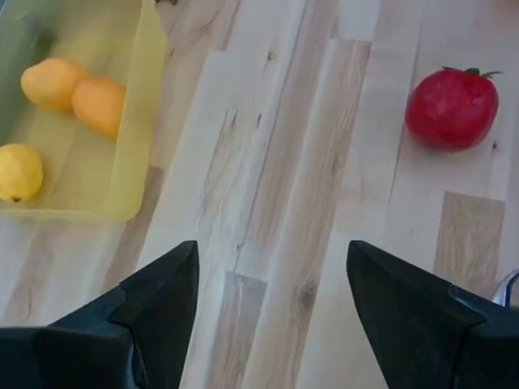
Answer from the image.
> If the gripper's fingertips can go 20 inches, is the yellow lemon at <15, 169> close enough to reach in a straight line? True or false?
True.
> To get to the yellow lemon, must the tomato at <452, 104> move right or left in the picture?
Left.
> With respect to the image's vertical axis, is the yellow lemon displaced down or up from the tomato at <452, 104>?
Down.
